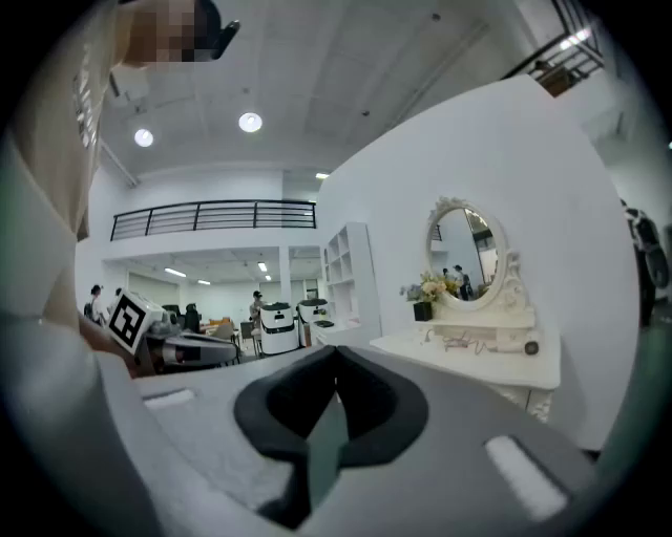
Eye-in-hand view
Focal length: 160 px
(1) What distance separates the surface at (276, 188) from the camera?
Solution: 4.185 m
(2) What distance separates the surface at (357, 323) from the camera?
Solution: 1.703 m
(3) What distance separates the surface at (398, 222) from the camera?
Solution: 1.370 m
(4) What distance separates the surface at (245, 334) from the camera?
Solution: 4.196 m
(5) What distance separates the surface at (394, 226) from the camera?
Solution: 1.426 m
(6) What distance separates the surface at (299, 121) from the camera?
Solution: 3.232 m
